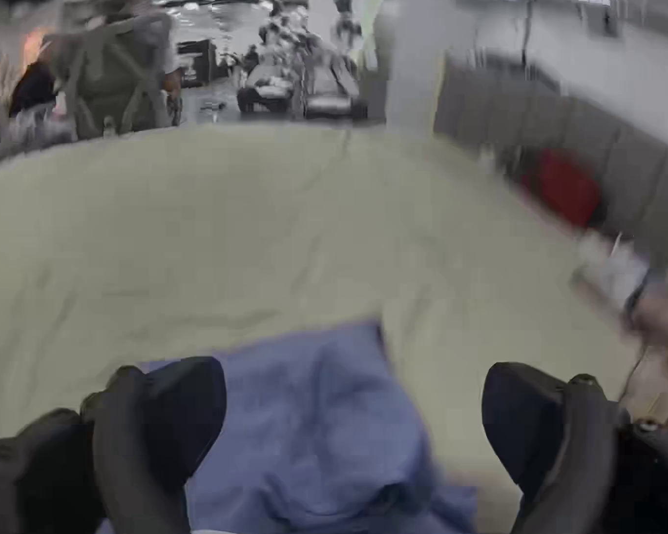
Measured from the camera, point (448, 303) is 0.326 metres away.
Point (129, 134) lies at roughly 0.664 metres from the camera.
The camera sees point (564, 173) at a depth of 0.546 metres.
